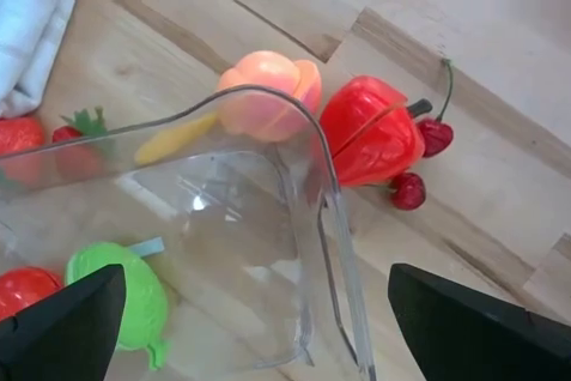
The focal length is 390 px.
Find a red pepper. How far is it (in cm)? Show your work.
Location: (368, 125)
Edges: (352, 80), (388, 179)
Apparent span = √((388 − 352)² + (179 − 80)²) = 105 px
Physical span ≈ 5.6 cm
Depth = focal length × physical span / apparent span = 390 × 5.6 / 105 = 20.8 cm
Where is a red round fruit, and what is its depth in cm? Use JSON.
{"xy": [26, 283], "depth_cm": 23.0}
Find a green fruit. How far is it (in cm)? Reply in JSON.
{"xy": [146, 304], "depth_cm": 22.5}
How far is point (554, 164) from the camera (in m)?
0.242
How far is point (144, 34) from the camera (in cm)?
25.6
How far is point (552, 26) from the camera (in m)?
0.237
